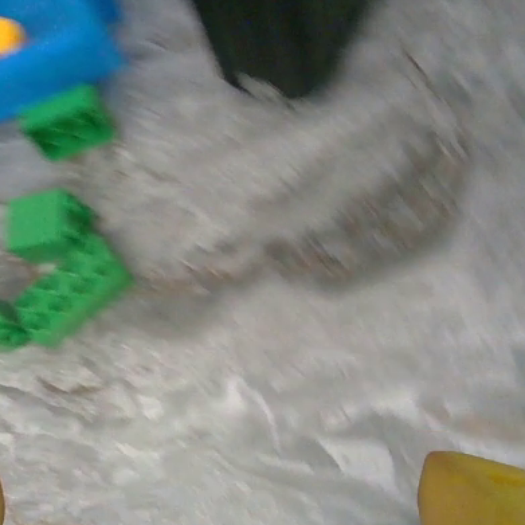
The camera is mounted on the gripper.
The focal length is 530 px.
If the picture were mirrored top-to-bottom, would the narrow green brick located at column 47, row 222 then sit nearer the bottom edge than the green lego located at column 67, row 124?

no

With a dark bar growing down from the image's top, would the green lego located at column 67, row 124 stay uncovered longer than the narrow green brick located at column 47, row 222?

no

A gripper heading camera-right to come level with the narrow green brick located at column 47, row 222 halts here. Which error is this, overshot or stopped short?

overshot

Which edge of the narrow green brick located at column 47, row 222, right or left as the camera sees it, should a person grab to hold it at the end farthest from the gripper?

left

